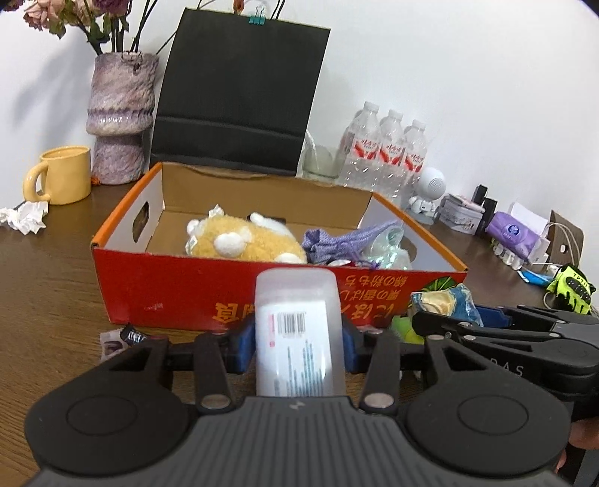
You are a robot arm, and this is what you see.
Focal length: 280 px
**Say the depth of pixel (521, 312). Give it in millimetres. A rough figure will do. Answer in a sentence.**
The depth is 176mm.

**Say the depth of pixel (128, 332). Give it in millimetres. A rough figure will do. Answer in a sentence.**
The depth is 173mm.

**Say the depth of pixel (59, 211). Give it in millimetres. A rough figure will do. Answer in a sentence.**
The depth is 300mm.

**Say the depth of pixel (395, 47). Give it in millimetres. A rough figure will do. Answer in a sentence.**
The depth is 472mm.

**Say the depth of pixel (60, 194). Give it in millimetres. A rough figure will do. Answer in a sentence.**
The depth is 308mm.

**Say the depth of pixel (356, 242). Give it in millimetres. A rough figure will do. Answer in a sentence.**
The depth is 287mm.

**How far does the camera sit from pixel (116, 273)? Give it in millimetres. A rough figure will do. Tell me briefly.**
158mm.

